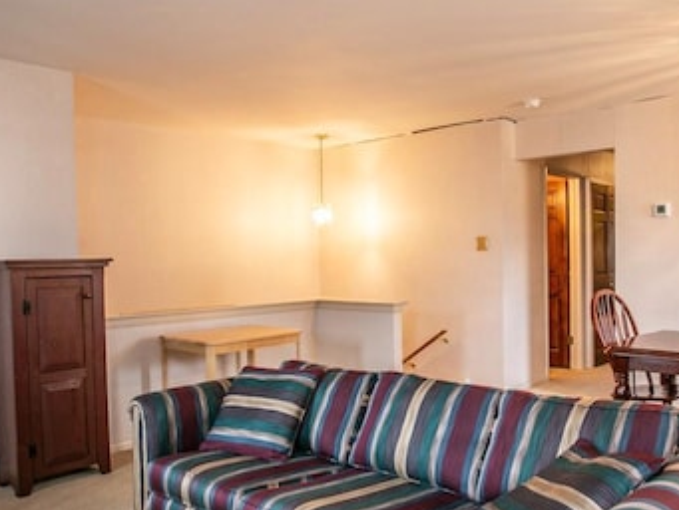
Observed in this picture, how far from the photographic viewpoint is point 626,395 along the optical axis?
347 cm

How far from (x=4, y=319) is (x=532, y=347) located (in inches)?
164

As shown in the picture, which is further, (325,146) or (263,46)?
(325,146)

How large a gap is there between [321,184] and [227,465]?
4.96 m

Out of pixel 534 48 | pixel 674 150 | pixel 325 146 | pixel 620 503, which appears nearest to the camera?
pixel 620 503

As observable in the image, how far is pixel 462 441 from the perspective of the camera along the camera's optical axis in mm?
2220

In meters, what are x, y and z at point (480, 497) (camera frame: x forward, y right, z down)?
(2.08, 0.46, 0.78)

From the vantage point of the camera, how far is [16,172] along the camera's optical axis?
4.22 m

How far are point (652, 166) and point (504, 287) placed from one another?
5.12 feet

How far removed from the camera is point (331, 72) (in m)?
4.31

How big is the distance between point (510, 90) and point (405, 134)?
1.72 metres

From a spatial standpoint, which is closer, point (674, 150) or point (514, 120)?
point (674, 150)

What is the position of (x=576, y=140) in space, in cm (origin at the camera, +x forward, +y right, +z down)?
(536, 198, -95)

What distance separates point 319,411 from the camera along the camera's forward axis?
2.74m

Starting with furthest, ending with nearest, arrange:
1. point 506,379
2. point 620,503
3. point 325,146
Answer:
point 325,146, point 506,379, point 620,503

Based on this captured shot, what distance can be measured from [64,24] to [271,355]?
2.73 metres

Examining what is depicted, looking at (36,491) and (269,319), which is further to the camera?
(269,319)

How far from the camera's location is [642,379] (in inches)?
183

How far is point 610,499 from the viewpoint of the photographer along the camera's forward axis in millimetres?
1566

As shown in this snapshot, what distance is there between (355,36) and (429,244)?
2.89m

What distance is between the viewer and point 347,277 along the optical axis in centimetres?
700

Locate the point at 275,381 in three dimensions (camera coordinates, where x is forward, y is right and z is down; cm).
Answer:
(286, -26, 54)

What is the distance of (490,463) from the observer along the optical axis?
2.10 meters
